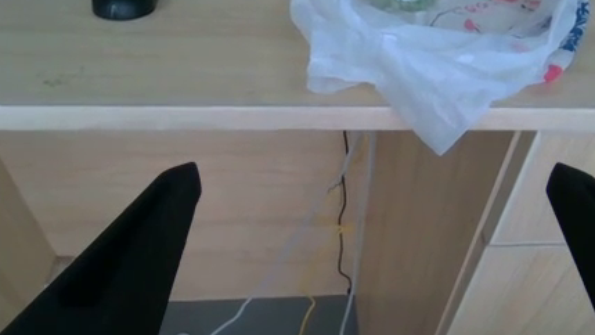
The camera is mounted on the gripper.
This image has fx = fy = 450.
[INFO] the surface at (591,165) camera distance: 34.5 centimetres
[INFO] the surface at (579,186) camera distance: 11.3 centimetres
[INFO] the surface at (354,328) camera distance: 117.8 centimetres
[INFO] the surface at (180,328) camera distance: 122.0 centimetres
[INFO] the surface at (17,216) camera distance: 99.0 centimetres
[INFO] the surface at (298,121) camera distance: 31.2 centimetres
